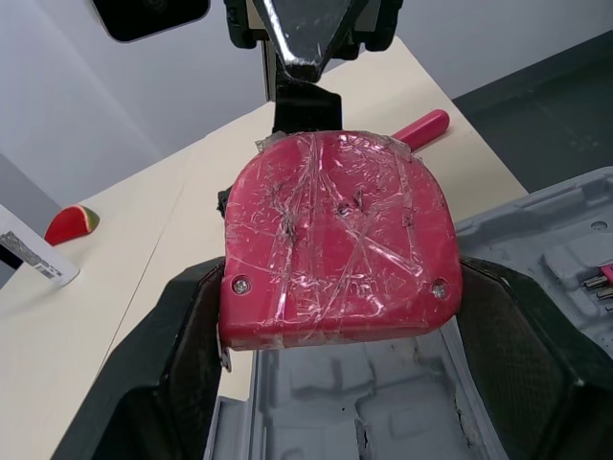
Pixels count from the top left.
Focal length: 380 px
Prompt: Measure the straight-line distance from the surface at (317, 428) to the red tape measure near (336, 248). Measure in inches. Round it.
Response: Around 6 in.

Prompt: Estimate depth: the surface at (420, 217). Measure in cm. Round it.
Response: Around 9 cm.

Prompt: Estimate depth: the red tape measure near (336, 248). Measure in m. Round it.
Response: Around 0.09 m.

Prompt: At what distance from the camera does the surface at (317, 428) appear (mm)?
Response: Around 195 mm.

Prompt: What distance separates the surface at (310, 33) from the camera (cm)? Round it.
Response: Around 7 cm.

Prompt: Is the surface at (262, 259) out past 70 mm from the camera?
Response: Yes.

